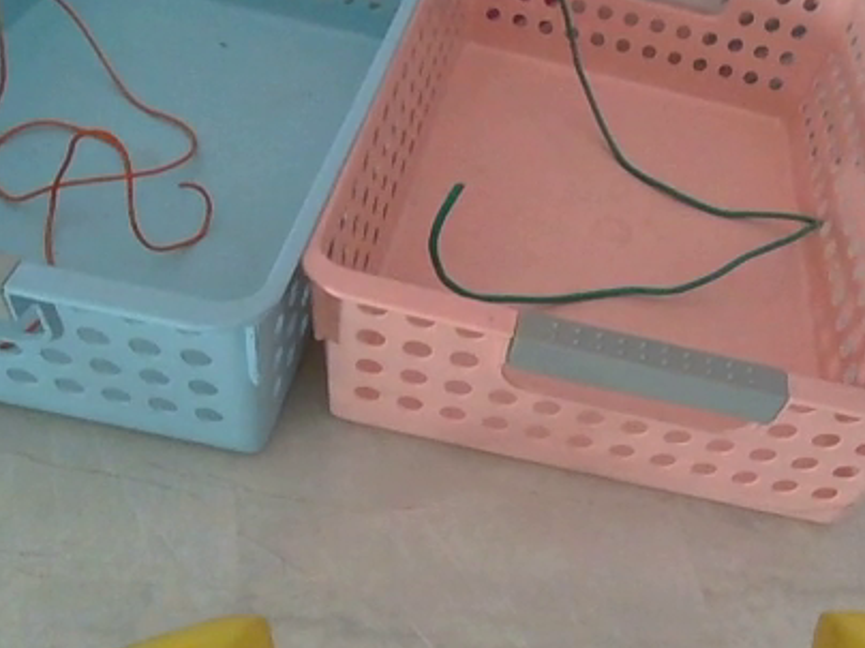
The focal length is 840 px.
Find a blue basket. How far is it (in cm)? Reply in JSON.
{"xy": [251, 13], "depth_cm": 44.6}
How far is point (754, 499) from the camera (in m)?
0.299
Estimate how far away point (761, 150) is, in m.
0.457
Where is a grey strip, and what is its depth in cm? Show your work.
Position in the image: (589, 356)
Edge pixels: (515, 337), (785, 401)
Span in pixels = √((785 − 515)² + (401 − 337)²) = 277 px
Real span ≈ 7.8 cm
Depth = focal length × real span / span in pixels = 840 × 7.8 / 277 = 23.7 cm
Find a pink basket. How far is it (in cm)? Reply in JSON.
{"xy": [780, 388], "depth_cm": 23.7}
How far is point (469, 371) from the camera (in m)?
0.260
